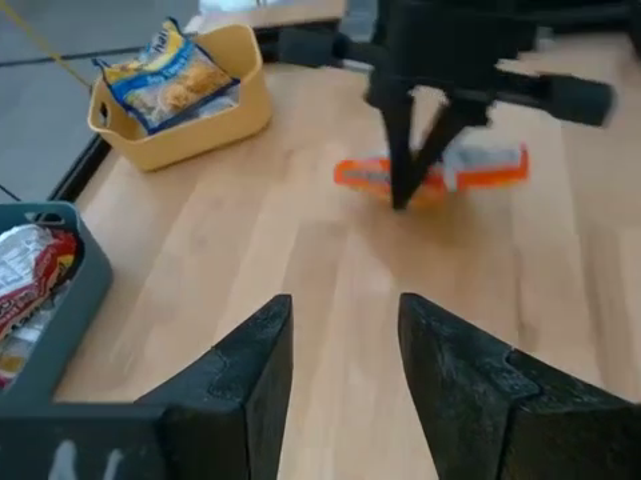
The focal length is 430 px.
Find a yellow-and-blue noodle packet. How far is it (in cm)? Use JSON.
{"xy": [163, 84], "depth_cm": 48.7}
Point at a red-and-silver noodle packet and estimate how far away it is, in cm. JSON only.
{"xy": [3, 286], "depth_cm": 33.9}
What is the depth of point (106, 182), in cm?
53.7
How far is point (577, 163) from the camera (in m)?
0.381
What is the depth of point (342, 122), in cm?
49.3
